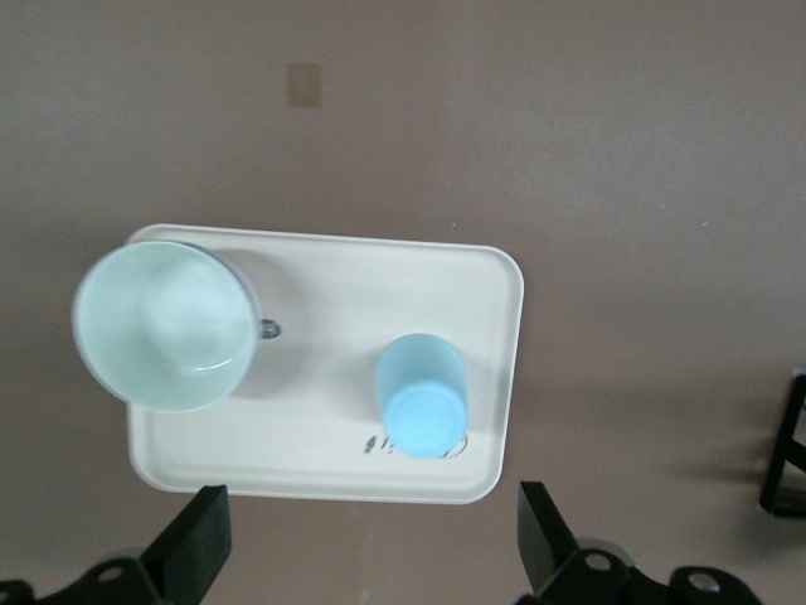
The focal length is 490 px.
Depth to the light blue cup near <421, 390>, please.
Approximately 31.7 centimeters.

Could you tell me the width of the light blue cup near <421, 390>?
Approximately 6.1 centimeters.

